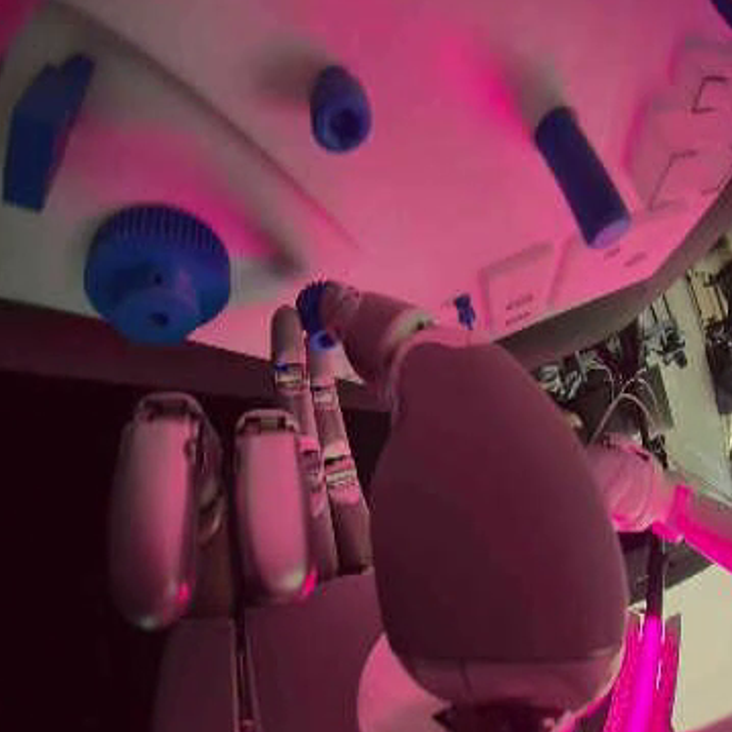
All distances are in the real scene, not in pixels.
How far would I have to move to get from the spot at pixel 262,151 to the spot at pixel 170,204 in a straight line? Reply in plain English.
Between the spot at pixel 262,151 and the spot at pixel 170,204, the distance is 3.7 centimeters.
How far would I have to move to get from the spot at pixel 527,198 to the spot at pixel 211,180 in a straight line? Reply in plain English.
Between the spot at pixel 527,198 and the spot at pixel 211,180, the distance is 12.5 centimeters.
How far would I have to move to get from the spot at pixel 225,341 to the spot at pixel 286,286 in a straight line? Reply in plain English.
Between the spot at pixel 225,341 and the spot at pixel 286,286, the distance is 6.1 centimeters.
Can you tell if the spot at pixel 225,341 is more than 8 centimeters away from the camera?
yes
